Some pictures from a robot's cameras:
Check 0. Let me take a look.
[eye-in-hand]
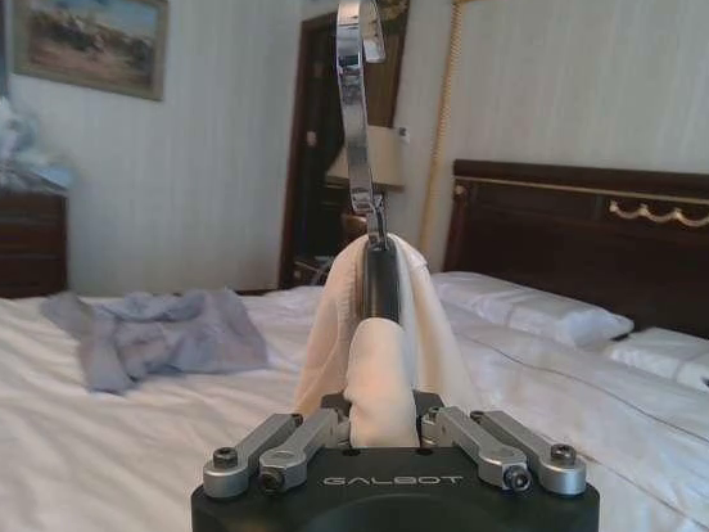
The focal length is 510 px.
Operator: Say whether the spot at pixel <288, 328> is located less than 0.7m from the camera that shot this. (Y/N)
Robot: N
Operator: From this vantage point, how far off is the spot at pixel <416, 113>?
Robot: 2.74m
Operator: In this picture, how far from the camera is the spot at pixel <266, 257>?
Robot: 3.82m
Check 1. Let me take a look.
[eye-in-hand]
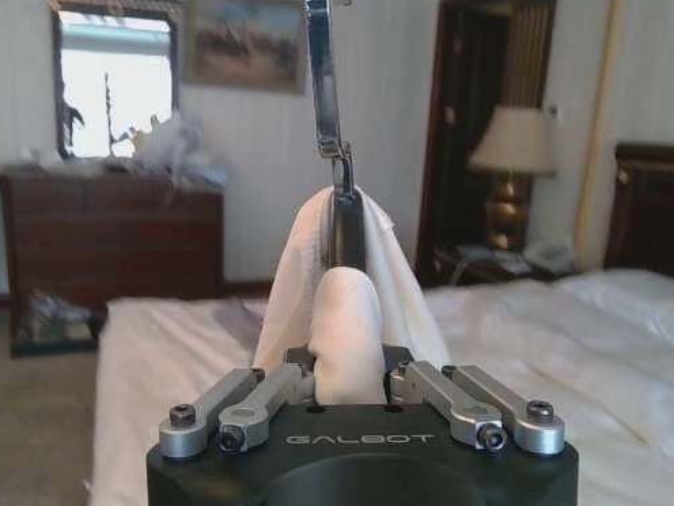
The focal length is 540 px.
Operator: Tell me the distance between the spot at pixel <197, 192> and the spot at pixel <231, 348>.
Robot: 1.68m
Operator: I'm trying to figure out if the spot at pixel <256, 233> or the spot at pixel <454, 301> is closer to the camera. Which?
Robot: the spot at pixel <454, 301>
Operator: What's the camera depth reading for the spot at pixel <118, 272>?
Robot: 2.85m
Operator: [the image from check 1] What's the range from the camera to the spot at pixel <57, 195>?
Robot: 2.64m
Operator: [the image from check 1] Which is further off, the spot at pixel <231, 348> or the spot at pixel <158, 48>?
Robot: the spot at pixel <158, 48>
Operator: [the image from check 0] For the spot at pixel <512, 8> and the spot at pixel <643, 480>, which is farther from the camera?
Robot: the spot at pixel <512, 8>
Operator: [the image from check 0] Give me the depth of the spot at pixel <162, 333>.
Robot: 1.01m
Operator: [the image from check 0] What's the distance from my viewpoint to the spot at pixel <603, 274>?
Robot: 1.92m
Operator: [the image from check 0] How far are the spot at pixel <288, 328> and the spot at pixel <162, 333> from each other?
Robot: 0.50m
